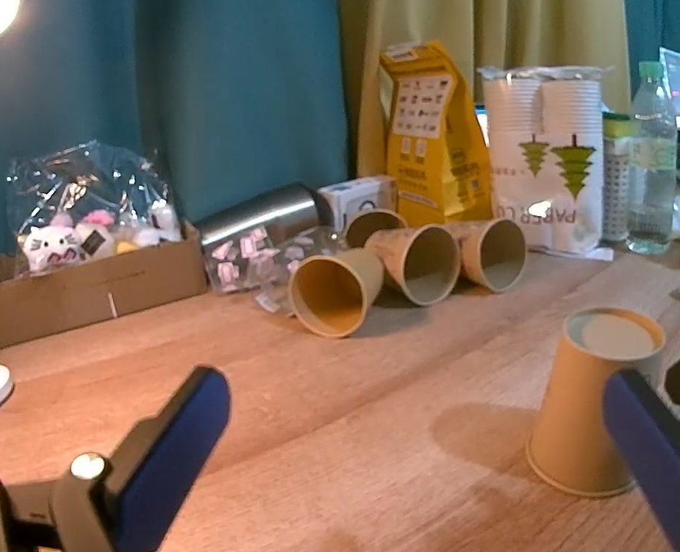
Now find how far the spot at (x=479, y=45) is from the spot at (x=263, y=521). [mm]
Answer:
755 millimeters
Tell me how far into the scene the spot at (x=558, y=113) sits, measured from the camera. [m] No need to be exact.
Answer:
0.44 meters
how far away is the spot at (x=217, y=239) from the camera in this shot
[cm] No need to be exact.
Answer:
49 centimeters
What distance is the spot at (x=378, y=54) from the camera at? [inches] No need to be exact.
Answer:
22 inches
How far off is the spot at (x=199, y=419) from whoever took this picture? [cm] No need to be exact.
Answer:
10 centimeters
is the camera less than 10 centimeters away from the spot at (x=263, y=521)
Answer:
no
